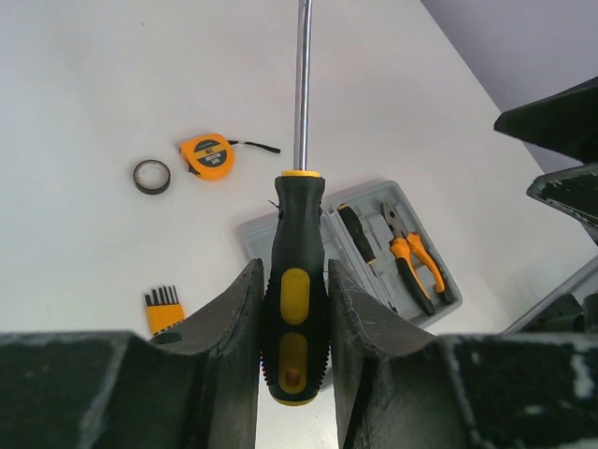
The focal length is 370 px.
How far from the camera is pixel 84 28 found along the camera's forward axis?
49.3cm

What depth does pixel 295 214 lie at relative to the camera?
12.7 centimetres

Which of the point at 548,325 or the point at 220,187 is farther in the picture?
the point at 548,325

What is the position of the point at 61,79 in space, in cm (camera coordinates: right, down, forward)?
(-30.4, -18.3, 45.4)

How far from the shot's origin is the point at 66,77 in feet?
1.503

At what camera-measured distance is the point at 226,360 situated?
6.3cm

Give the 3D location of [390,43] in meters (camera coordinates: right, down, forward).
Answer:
(0.169, -0.348, 0.691)

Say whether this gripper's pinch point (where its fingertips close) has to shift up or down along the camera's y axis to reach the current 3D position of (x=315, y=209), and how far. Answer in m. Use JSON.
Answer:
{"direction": "up", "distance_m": 0.024}

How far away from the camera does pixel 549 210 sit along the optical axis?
0.655 m

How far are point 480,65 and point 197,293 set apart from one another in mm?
742

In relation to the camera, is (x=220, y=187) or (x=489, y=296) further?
(x=489, y=296)

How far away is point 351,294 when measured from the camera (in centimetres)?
10.5

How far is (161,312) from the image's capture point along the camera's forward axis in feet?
1.263

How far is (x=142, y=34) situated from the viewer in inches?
20.50

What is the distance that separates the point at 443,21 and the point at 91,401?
3.158 ft

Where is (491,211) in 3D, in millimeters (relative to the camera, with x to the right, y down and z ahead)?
(318, -22, 606)

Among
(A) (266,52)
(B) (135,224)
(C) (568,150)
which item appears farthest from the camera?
(A) (266,52)

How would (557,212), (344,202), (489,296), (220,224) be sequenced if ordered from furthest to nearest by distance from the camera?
(557,212), (489,296), (344,202), (220,224)

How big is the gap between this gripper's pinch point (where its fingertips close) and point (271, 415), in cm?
30.1

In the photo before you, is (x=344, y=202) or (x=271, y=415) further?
(x=344, y=202)

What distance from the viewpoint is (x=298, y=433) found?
387 millimetres

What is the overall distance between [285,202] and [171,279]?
0.319m

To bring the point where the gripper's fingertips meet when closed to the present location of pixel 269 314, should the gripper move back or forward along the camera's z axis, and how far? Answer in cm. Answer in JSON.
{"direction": "back", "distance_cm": 2.6}

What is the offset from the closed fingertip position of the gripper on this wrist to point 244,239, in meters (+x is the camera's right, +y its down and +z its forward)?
(-0.068, 0.000, 0.299)

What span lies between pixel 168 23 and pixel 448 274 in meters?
0.550

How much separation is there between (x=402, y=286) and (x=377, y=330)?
42.9cm

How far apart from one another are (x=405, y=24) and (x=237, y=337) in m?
0.816
